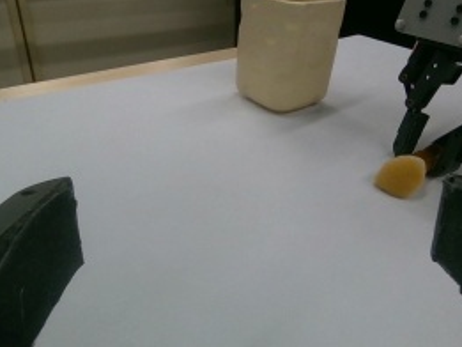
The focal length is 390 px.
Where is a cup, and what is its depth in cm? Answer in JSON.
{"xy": [289, 27], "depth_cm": 34.4}
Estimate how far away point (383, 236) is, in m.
0.245
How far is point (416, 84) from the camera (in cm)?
31.0
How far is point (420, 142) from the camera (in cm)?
36.0
